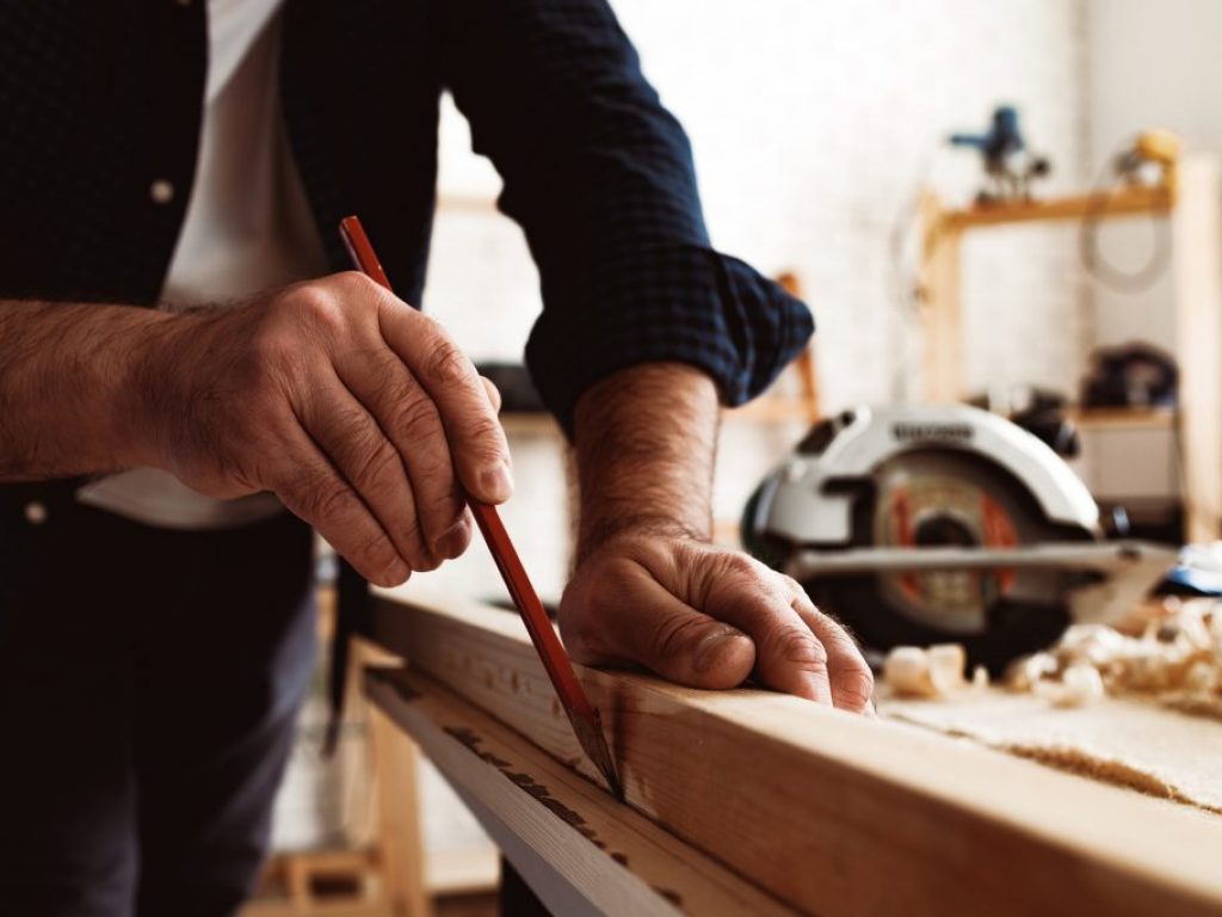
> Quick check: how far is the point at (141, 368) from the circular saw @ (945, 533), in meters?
0.616 meters
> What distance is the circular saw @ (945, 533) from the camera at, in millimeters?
1196 millimeters
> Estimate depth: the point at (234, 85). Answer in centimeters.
127.4 centimeters
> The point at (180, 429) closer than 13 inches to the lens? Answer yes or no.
no
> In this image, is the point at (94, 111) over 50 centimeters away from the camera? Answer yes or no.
yes
